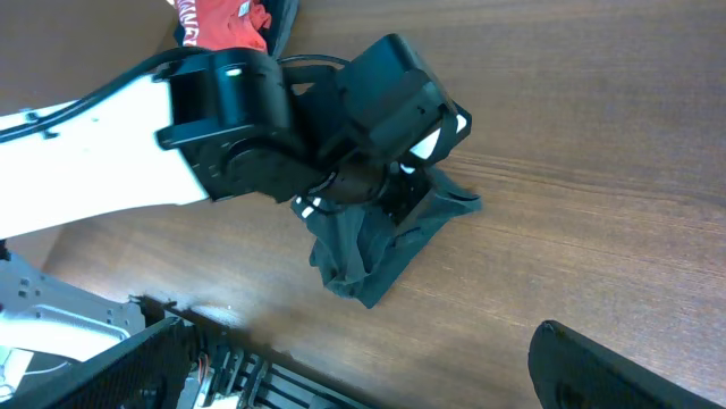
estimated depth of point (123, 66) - 37.0 inches.
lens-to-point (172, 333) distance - 3.4 inches.
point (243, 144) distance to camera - 7.8 inches.
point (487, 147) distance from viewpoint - 20.6 inches.
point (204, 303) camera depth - 24.5 inches.
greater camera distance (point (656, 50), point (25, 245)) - Point (25, 245).
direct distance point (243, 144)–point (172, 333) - 5.0 inches.
